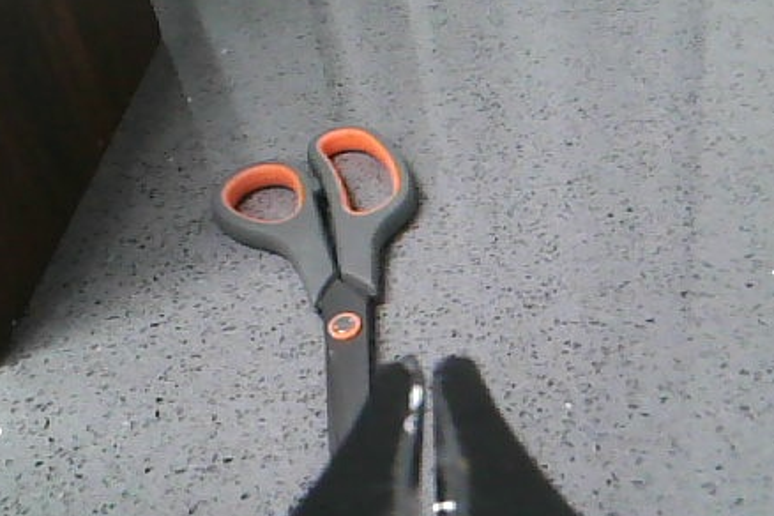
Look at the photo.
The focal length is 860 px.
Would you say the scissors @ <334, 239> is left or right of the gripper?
left
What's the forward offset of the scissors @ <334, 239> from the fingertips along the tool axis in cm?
19.4 centimetres
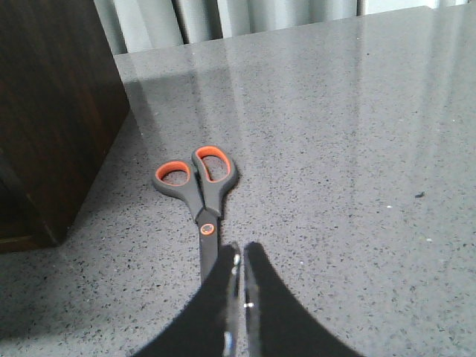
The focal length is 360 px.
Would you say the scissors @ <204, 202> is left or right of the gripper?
left
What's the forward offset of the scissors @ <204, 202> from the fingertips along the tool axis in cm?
18.0 centimetres
